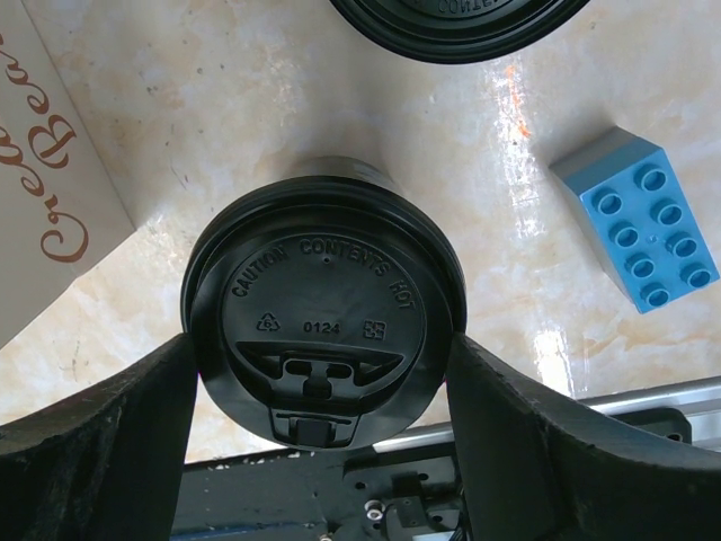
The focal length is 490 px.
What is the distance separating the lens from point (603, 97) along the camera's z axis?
20.6cm

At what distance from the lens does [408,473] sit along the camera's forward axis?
0.992 ft

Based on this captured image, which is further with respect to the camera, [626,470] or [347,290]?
[347,290]

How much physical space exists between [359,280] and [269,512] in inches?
10.76

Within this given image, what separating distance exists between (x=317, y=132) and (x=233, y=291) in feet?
0.361

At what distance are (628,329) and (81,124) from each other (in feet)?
0.942

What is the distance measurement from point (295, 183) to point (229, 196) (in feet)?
0.380

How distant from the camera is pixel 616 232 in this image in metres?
0.189

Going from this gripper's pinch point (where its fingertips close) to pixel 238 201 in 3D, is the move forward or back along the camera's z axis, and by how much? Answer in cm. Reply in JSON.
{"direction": "back", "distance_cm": 1.9}

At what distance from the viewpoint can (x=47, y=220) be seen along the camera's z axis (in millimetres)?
182

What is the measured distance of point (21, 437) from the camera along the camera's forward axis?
68 millimetres

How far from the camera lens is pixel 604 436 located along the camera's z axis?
0.249 feet

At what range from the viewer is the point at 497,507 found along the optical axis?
0.102m

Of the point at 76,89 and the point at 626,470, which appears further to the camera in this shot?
the point at 76,89

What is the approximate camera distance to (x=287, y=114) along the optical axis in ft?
0.700

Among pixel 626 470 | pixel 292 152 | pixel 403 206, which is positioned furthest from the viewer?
pixel 292 152

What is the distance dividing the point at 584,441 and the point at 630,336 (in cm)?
21.5

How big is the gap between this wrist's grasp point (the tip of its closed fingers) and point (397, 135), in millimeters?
109

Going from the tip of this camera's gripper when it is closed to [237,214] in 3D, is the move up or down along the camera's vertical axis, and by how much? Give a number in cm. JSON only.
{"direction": "up", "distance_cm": 3.6}

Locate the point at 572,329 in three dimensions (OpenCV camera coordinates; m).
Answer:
(0.111, 0.031, 0.259)

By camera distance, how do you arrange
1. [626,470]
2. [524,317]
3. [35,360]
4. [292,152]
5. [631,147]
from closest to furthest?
[626,470]
[631,147]
[292,152]
[524,317]
[35,360]

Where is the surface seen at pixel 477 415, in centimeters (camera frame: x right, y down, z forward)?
(2.7, 3.4, 11.6)

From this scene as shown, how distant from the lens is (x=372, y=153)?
0.723 feet

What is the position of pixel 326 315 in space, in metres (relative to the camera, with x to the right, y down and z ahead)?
(-0.010, 0.012, 0.133)

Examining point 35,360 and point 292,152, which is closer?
point 292,152

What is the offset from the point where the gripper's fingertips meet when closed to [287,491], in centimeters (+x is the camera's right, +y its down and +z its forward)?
(-3.8, 12.8, 17.7)

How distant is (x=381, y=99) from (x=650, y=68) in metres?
0.108
